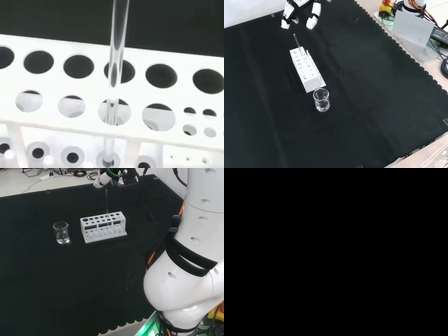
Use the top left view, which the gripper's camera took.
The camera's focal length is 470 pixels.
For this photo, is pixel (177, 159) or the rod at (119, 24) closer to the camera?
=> rod at (119, 24)
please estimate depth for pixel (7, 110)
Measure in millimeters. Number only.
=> 303
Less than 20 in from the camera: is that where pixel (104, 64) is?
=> Yep
